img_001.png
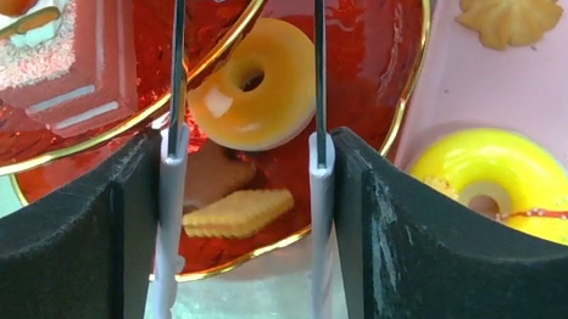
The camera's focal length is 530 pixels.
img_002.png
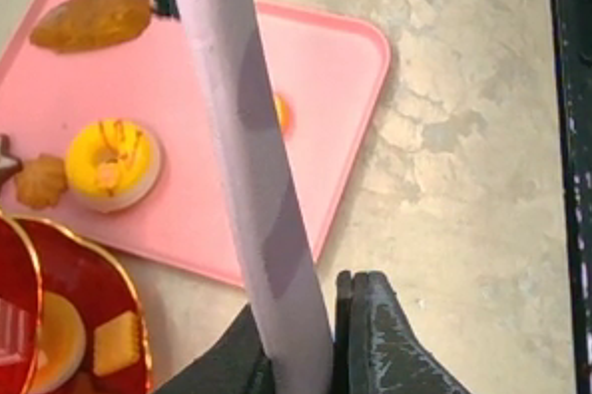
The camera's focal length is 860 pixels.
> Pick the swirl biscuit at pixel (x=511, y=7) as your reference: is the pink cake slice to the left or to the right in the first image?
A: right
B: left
B
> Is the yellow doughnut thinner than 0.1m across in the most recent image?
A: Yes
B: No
A
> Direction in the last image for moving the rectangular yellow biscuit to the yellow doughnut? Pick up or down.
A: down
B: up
B
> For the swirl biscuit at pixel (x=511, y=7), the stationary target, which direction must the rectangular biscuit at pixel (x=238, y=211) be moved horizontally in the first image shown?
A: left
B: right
B
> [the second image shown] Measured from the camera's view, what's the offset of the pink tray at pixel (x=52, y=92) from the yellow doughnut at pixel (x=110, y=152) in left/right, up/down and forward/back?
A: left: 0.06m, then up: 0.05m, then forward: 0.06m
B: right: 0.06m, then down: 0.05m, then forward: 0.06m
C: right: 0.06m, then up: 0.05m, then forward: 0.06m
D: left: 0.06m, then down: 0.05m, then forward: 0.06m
A
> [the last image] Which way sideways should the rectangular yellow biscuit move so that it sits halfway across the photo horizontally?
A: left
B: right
B
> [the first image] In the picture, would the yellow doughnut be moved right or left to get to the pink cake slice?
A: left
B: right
A
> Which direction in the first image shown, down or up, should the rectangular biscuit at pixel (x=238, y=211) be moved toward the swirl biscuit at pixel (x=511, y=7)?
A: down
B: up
B
